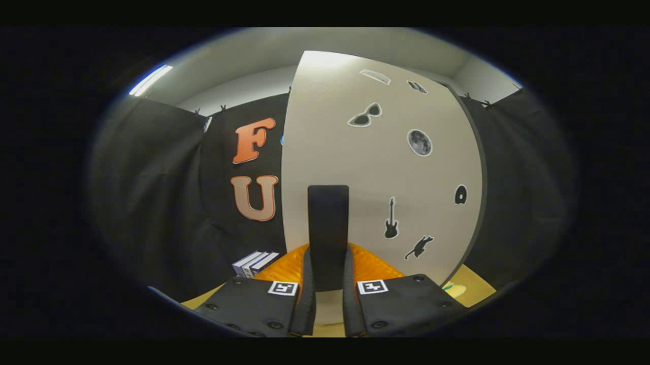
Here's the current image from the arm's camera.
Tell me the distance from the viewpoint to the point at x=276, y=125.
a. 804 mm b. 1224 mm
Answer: a
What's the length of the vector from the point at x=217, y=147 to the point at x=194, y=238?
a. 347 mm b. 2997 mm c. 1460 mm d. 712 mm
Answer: d
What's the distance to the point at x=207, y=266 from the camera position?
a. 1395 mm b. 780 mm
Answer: b
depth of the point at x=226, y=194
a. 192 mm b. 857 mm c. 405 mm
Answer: b
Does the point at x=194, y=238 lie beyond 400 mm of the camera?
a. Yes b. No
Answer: a
